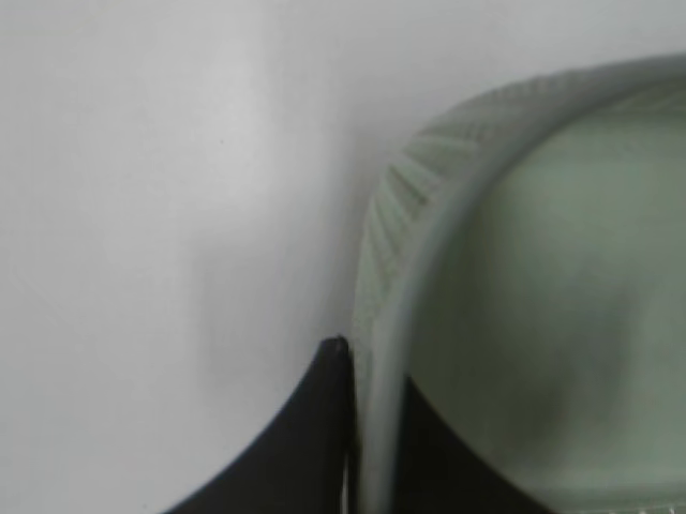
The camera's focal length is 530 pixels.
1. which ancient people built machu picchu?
the inca built machu picchu in the 15th century.
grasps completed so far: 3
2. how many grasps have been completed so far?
3 grasps
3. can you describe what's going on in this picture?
a pale grey-green container-like object with a curved rim and ribbed side fills the right of the view, against a plain whitish surface. dark pointed shapes, probably the gripper's fingers, come up from the bottom on either side of the rim.
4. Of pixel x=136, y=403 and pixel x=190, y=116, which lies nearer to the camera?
Pixel x=190, y=116
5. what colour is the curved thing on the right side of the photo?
pale grey-green
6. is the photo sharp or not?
no, it's pretty blurry all over with soft edges.
